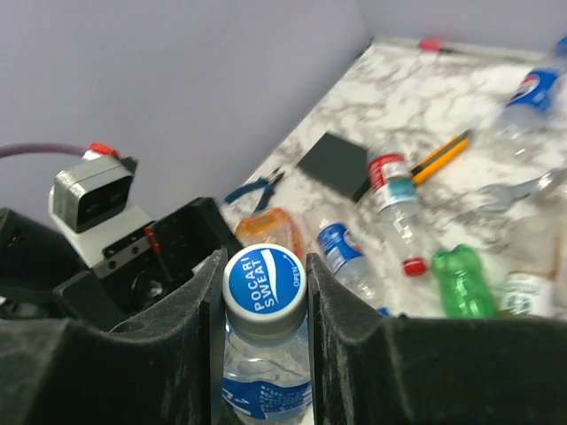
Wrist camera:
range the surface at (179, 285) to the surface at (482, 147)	532 millimeters
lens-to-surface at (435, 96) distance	670 millimeters
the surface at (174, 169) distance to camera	732 millimeters
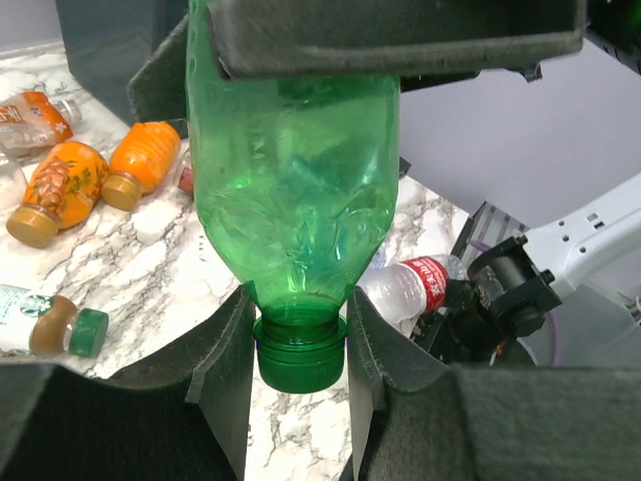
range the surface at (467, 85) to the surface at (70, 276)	604 millimeters
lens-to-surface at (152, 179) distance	488 millimeters
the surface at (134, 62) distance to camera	499 millimeters
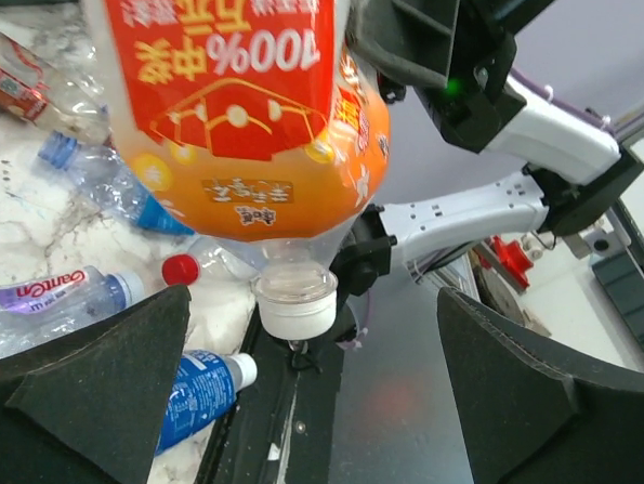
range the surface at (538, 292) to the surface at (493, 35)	2934 millimeters
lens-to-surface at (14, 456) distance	69 millimeters
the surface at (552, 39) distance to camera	604 millimeters
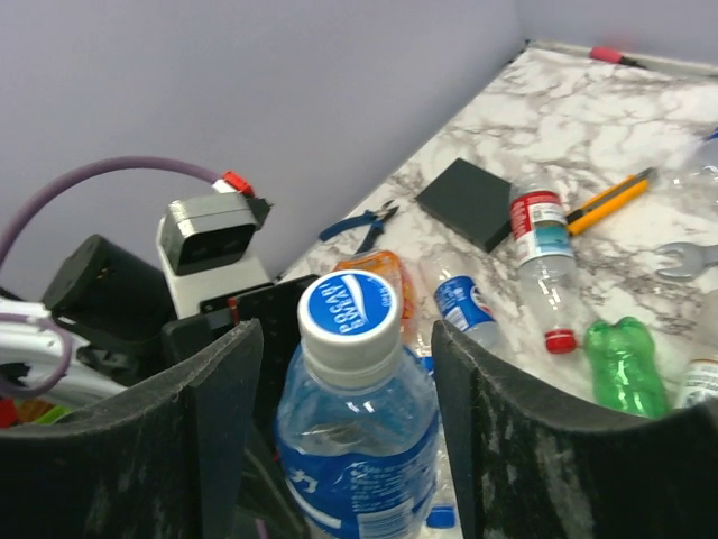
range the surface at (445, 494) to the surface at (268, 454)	332 millimeters
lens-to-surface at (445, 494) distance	472 millimeters
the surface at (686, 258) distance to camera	479 millimeters
